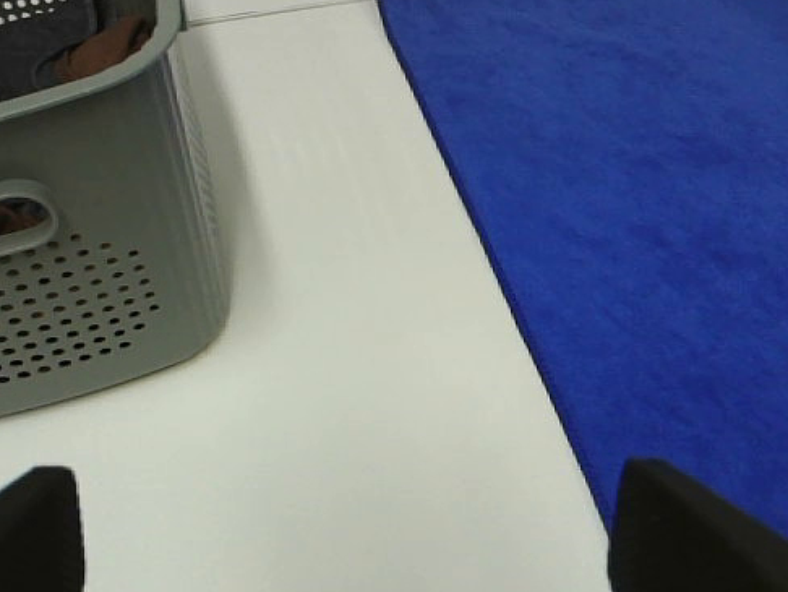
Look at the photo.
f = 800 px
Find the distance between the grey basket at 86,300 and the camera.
about 15.2 inches
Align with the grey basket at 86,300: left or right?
left
